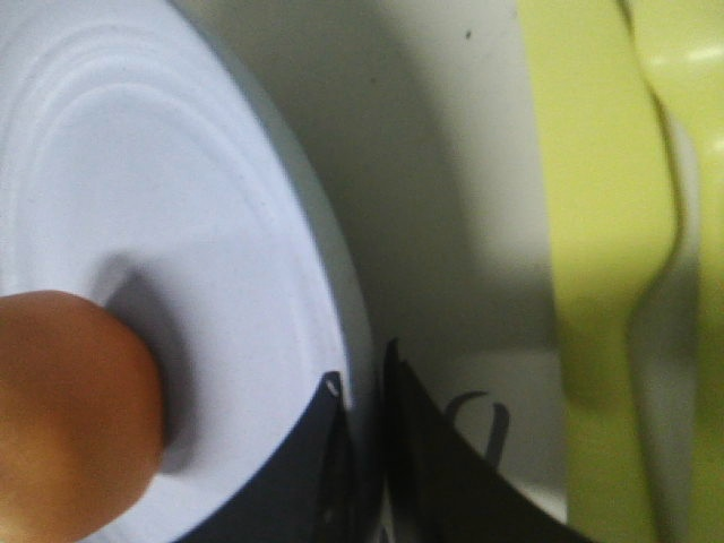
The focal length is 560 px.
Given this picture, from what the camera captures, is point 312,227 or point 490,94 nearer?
point 312,227

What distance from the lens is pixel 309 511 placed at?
0.067m

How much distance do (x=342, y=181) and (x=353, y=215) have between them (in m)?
0.010

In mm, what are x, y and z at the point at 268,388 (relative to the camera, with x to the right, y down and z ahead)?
(-23, 33, 143)

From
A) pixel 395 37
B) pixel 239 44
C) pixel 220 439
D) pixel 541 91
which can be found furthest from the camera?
pixel 239 44

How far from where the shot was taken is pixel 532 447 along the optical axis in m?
0.118

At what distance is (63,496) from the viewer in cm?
13.7

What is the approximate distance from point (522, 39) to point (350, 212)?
61 millimetres

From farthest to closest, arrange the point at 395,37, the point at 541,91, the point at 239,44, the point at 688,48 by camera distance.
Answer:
the point at 239,44, the point at 395,37, the point at 541,91, the point at 688,48

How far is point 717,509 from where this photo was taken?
91mm

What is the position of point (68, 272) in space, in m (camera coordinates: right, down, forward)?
(-0.101, 0.005, 0.195)

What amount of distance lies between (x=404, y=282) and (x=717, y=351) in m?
0.068

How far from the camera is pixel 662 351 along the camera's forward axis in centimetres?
9.8

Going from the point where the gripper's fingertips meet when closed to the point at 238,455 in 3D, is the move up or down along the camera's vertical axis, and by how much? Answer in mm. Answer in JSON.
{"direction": "down", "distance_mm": 23}

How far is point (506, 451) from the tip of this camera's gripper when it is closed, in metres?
0.032

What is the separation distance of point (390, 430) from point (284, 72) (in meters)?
0.115

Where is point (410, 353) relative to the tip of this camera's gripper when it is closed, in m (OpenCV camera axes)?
(0.010, -0.008, 0.023)

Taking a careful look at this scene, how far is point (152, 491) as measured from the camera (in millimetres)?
184

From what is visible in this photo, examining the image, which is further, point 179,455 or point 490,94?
point 179,455

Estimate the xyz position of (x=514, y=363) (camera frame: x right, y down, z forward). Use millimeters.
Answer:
(33, 23, 120)

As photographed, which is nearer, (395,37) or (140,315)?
(395,37)

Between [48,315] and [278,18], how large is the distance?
10.8 centimetres

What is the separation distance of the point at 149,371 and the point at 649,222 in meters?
0.138

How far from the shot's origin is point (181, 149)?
0.485ft

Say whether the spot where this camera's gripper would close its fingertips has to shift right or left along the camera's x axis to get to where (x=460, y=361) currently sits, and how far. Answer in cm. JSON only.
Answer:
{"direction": "right", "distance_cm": 2.1}

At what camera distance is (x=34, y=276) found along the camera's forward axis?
0.209m

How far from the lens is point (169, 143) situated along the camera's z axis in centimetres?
15.0
